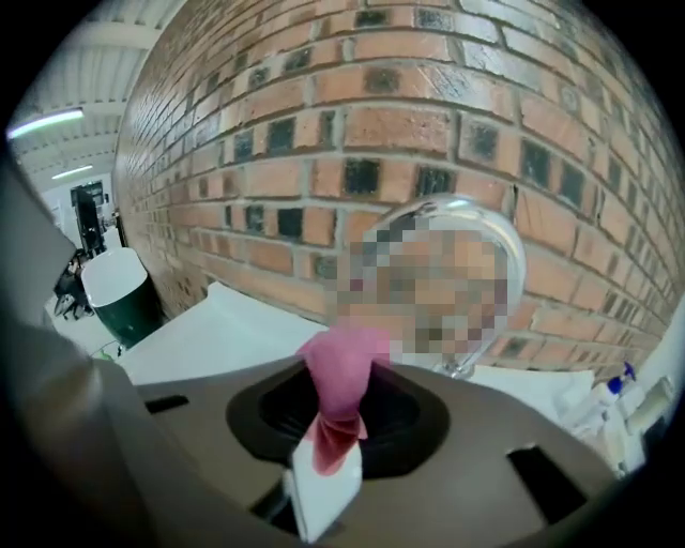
Input: If you stretched a string from point (326, 187) straight to the pink cloth @ (340, 389), how long would it be?
Output: I'd say 199 mm.
Input: Depth check: which is nearer the camera, point (326, 187) or the pink cloth @ (340, 389)?
Output: The pink cloth @ (340, 389) is closer.
Input: Tell me how far into the scene point (373, 128) sits, measured from the camera.
Output: Around 140 mm.
Input: quick check: point (341, 300) or point (442, 197) closer to cam?
Output: Point (442, 197) is closest.
Input: What's the length of the vector from point (442, 197) to point (341, 300)?
Output: Estimated: 192 mm.
Input: Say which is nearer to the lens: point (252, 340) or point (405, 378).
Output: Point (405, 378) is in front.
